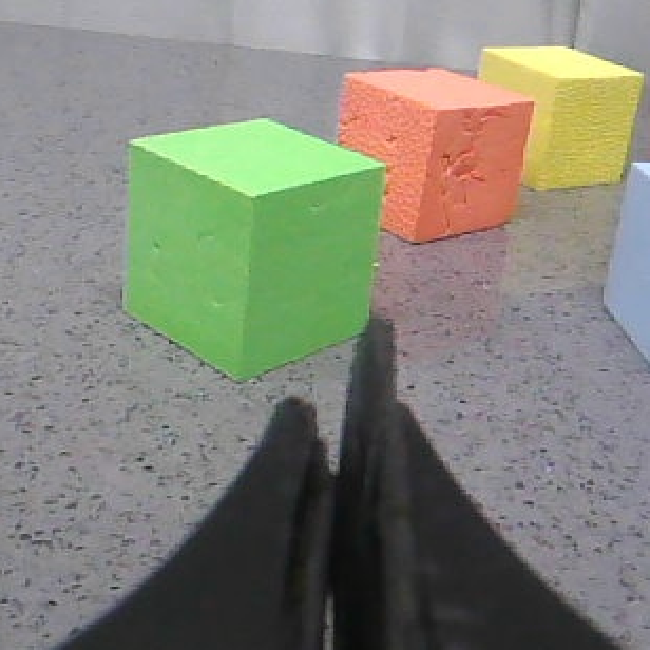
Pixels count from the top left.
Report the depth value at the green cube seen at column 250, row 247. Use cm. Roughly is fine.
Around 30 cm
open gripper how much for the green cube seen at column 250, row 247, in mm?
Around 82 mm
